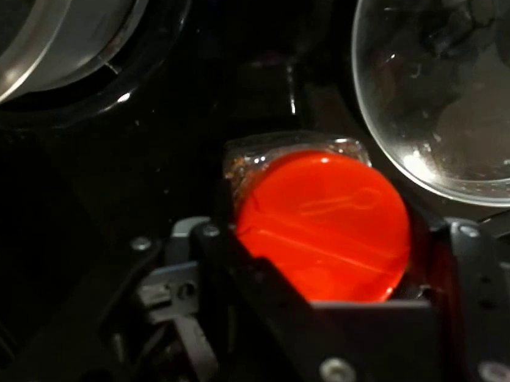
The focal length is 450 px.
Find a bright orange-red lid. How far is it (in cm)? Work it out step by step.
Pixel: (323, 221)
Edges: (262, 176), (400, 277)
Apparent span = √((400 - 262)² + (277 - 176)²) = 171 px
Physical span ≈ 5.5 cm
Depth = focal length × physical span / apparent span = 450 × 5.5 / 171 = 14.5 cm
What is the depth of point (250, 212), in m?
0.141
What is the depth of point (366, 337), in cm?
8.7
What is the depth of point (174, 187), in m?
0.315
